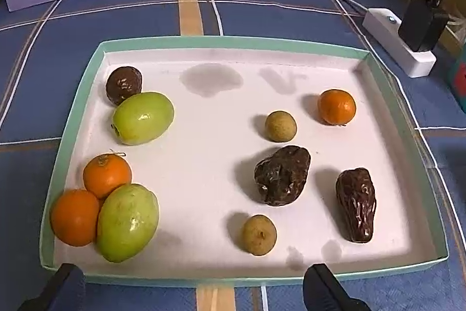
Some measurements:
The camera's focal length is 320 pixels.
### Going sideways from the right border of the picture to the green fruit at (129, 215), would the path cross the large wrinkled dark fruit at (279, 176)'s horizontal position?
Yes.

### After trading the spots of the large wrinkled dark fruit at (279, 176) and the green fruit at (129, 215), which way would the green fruit at (129, 215) have moved in the picture, right or left?
Right.

